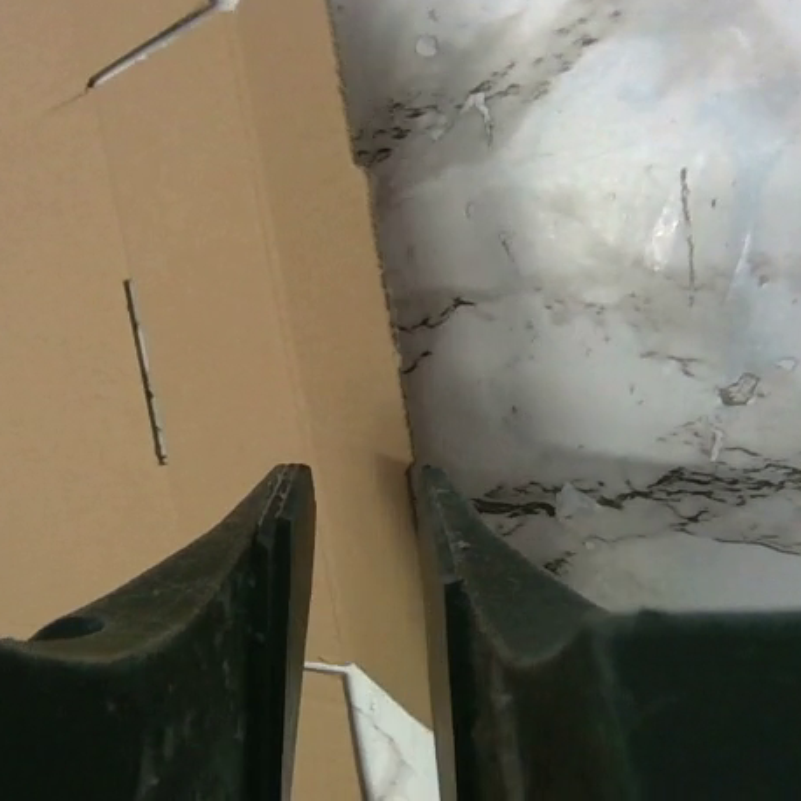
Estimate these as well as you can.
Q: Relative to the hand, does the cardboard near 2,210 fall on the left or right?
A: Left
Q: How far is the slit near 142,354 from the end effector fingertips? I need it in centimeters.
A: 12.2 cm
Q: How far should the end effector advance along its axis to be level with the cardboard near 2,210? I need it in centimeters.
A: 14.4 cm
